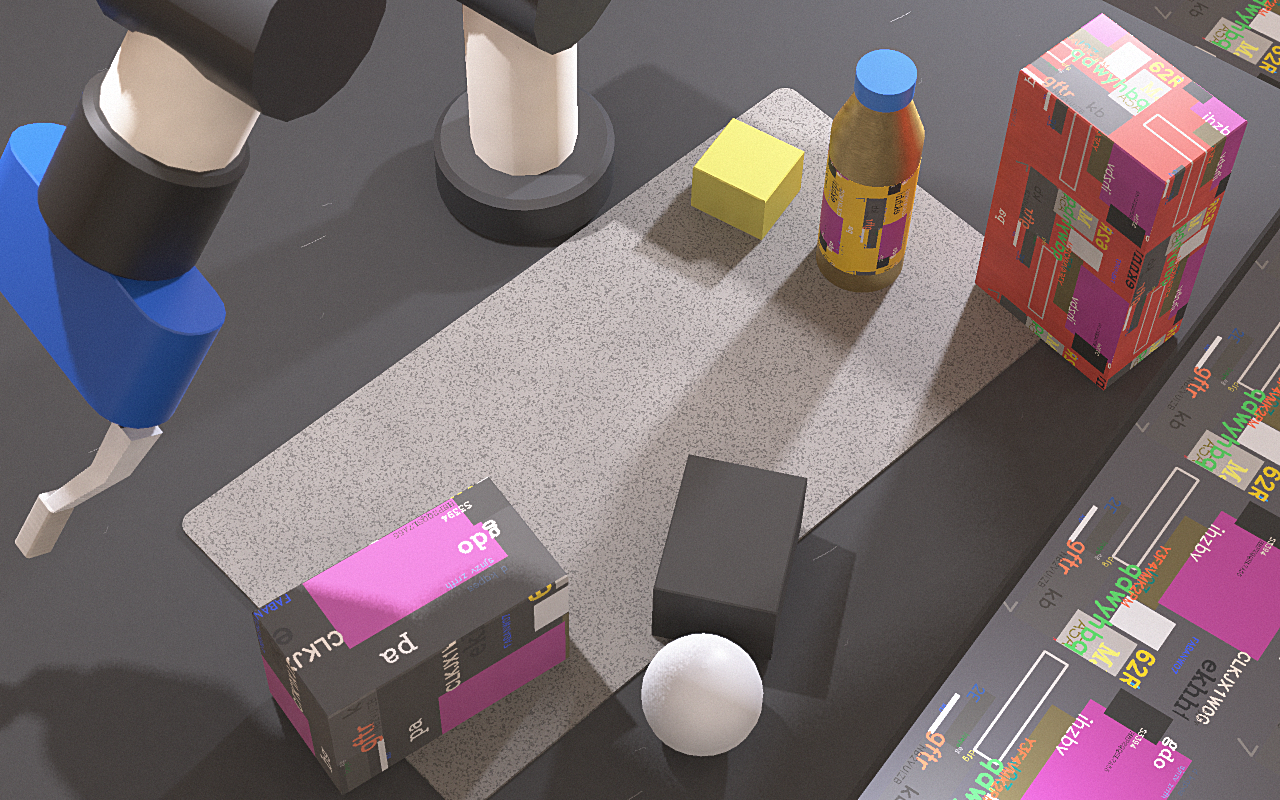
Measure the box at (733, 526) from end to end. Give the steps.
Physical size ≈ 8.4 cm
Endpoints: (710, 633), (747, 466)
Apparent size = √((747 - 710)² + (633 - 466)²) = 171 px
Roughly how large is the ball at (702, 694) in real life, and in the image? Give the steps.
Physical size ≈ 5.5 cm
Endpoints: (702, 634), (702, 755)
Apparent size = 755 - 634 = 121 px
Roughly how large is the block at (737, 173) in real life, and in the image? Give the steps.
Physical size ≈ 5.4 cm
Endpoints: (702, 156), (791, 199)
Apparent size = √((791 - 702)² + (199 - 156)²) = 99 px
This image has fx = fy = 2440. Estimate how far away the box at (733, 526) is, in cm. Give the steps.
Distance = focal length · physical size / apparent size = 2440 · 8.4 / 171 = 119.9 cm
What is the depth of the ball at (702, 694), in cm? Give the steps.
Distance = focal length · physical size / apparent size = 2440 · 5.5 / 121 = 110.9 cm
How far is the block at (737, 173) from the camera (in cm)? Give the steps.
Distance = focal length · physical size / apparent size = 2440 · 5.4 / 99 = 133.1 cm
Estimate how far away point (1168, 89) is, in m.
1.17
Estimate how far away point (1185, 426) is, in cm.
215.6
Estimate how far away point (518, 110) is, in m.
1.26
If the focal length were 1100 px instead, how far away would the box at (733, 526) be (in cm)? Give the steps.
Distance = focal length · physical size / apparent size = 1100 · 8.4 / 171 = 54.0 cm
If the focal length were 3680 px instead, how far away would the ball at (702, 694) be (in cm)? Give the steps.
Distance = focal length · physical size / apparent size = 3680 · 5.5 / 121 = 167.3 cm
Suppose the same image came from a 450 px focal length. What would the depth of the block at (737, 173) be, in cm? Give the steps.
Distance = focal length · physical size / apparent size = 450 · 5.4 / 99 = 24.5 cm
